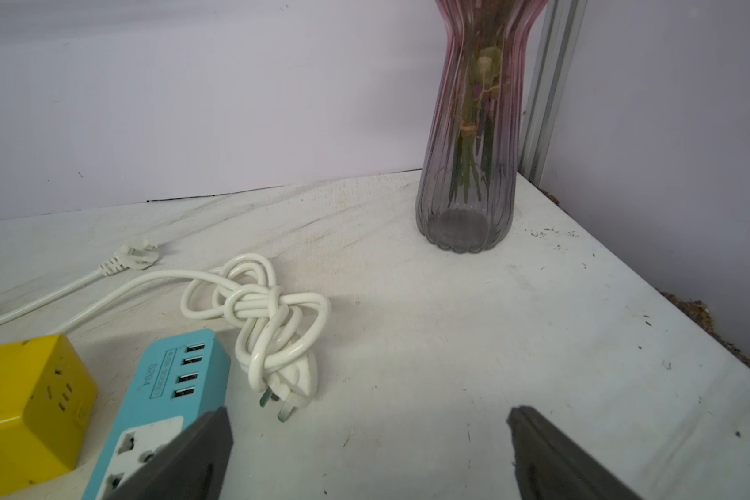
fingertip plane to the light-blue power strip (centimeters): 8
left/right shift for the light-blue power strip (centimeters; count right as positive): -12
